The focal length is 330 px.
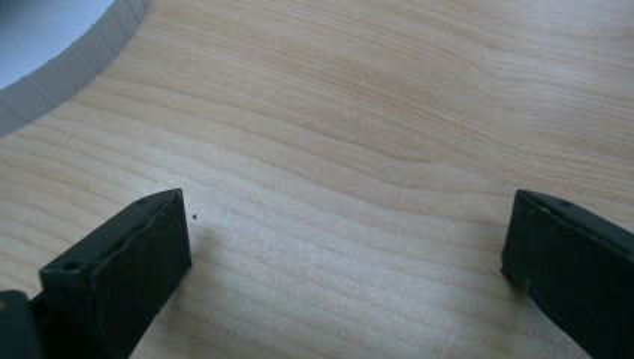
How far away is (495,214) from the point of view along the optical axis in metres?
0.102

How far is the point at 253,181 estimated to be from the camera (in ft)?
0.352

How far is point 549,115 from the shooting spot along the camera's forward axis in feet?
0.392

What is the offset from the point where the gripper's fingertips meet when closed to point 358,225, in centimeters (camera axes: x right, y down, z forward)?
(0.4, 0.8, -1.2)

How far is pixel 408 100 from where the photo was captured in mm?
122

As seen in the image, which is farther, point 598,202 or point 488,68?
point 488,68

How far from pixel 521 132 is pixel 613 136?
0.107ft

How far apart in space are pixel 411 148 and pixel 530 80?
0.060m

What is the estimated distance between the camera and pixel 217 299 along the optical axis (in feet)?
0.298

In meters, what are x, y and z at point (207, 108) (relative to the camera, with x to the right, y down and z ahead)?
(-0.041, -0.026, 0.121)

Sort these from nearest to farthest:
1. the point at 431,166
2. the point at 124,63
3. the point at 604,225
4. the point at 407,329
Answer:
1. the point at 604,225
2. the point at 407,329
3. the point at 431,166
4. the point at 124,63

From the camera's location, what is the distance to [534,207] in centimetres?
7.3

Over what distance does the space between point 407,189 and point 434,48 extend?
0.219 ft

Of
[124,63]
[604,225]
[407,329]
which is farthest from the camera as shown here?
[124,63]

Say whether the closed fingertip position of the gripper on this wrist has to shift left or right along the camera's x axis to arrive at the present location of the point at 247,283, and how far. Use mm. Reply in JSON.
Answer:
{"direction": "left", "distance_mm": 29}

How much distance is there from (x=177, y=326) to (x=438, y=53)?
0.135m

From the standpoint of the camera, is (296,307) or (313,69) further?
(313,69)

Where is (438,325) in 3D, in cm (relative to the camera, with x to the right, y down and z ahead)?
(3.3, 4.0, 8.8)

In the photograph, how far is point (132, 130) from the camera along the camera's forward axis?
11.6 centimetres

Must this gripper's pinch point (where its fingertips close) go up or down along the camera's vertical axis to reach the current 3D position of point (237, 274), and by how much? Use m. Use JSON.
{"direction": "down", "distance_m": 0.021}

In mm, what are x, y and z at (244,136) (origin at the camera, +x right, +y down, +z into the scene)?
(-25, -15, 115)

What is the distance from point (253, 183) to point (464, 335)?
76 mm

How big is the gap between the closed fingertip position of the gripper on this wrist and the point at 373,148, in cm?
2.0

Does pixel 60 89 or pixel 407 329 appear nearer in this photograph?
pixel 407 329

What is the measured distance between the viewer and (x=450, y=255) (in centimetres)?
9.7

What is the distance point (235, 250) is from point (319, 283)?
27 mm

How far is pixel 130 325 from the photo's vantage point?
6.1 cm
